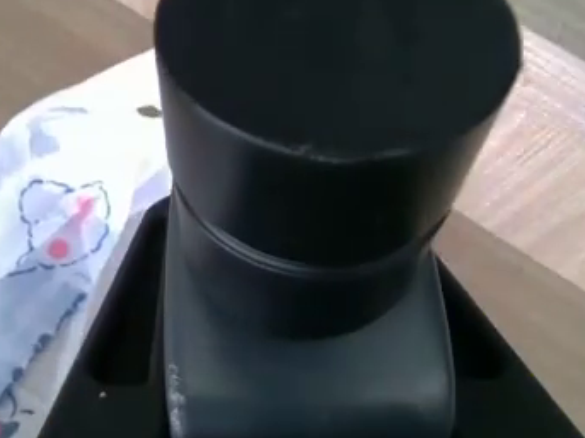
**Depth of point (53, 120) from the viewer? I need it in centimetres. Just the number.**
33

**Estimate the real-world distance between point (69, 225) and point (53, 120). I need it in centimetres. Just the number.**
7

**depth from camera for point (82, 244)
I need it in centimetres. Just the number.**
37

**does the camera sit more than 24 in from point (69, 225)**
Nope.

